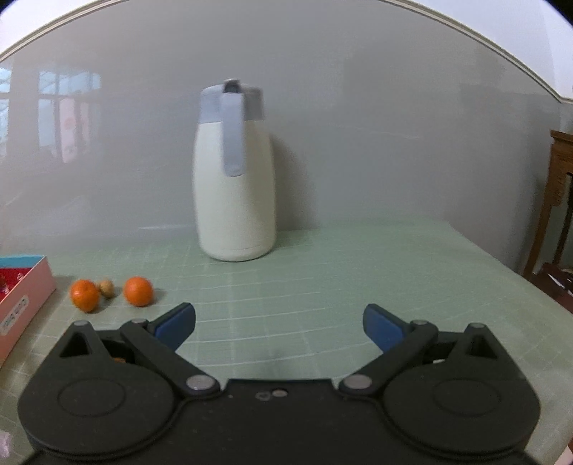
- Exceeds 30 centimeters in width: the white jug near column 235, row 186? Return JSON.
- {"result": false}
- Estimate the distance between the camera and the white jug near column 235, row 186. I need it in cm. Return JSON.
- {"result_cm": 35.4}
